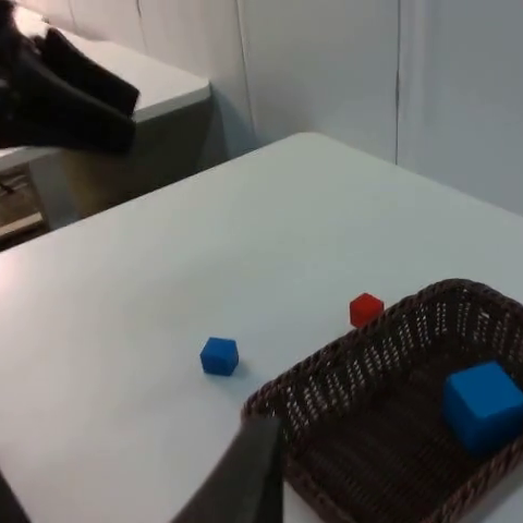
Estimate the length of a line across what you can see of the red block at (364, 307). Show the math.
Real size ≈ 3.7 cm
Endpoints: (350, 318), (378, 299)
Size in the image = √((378 - 350)² + (318 - 299)²) = 34 px
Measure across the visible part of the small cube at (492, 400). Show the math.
Real size ≈ 6.8 cm
Endpoints: (451, 427), (516, 386)
Size in the image = √((516 - 451)² + (427 - 386)²) = 77 px
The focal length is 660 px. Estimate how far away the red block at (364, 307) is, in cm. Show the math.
Depth = focal length · real size / size in the image = 660 · 3.7 / 34 = 71.8 cm
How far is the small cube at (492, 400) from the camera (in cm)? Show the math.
Depth = focal length · real size / size in the image = 660 · 6.8 / 77 = 58.3 cm
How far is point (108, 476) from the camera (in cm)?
59.0
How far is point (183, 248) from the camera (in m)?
0.887
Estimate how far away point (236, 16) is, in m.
1.191
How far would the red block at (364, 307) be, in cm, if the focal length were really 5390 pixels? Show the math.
Depth = focal length · real size / size in the image = 5390 · 3.7 / 34 = 586.6 cm
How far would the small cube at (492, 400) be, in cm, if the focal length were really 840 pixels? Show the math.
Depth = focal length · real size / size in the image = 840 · 6.8 / 77 = 74.2 cm
